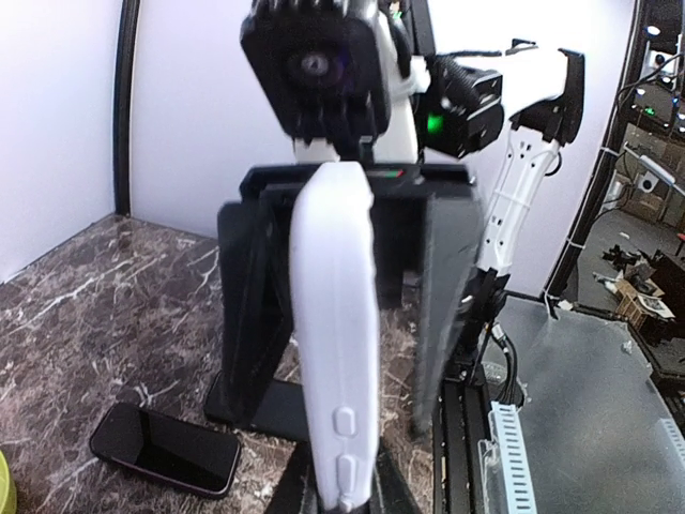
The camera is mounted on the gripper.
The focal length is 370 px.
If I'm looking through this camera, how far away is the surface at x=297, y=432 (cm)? 36.1 centimetres or so.
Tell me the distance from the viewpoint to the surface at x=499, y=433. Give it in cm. Maybe 39.9 centimetres.
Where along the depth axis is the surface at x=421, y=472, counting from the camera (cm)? 34.5 centimetres from the camera.
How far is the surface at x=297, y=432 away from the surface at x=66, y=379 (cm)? Estimated: 28.7 centimetres.
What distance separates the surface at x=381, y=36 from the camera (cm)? About 8.6 centimetres.
